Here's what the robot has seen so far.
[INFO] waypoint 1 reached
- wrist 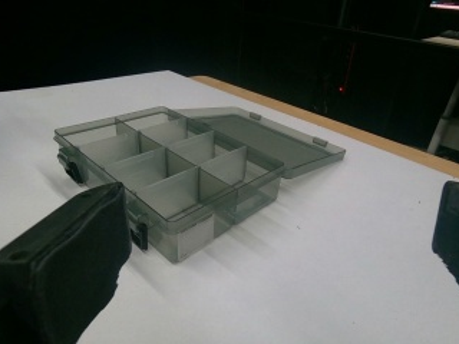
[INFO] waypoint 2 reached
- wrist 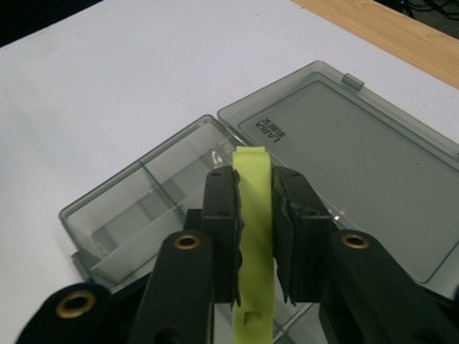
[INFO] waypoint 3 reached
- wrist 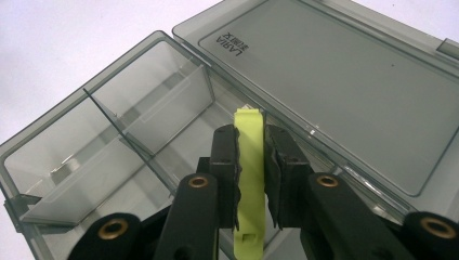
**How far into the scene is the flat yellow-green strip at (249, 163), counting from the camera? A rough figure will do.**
9 cm or so.

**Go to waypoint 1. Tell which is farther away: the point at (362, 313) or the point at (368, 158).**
The point at (368, 158) is further away.

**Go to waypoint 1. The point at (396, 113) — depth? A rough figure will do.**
170 cm.

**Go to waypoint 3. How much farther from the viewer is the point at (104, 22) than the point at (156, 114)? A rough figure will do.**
It's 10 cm farther away.

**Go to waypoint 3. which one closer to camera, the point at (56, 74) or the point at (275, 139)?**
The point at (275, 139) is in front.

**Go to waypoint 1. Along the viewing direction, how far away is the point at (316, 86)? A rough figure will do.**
I'd estimate 169 cm.

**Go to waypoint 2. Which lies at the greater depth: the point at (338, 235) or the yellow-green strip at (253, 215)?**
The farther one is the yellow-green strip at (253, 215).

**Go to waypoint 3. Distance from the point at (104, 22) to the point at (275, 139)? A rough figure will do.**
That's roughly 24 cm.

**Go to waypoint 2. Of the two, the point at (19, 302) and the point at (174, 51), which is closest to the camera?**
Pretty sure it's the point at (19, 302).

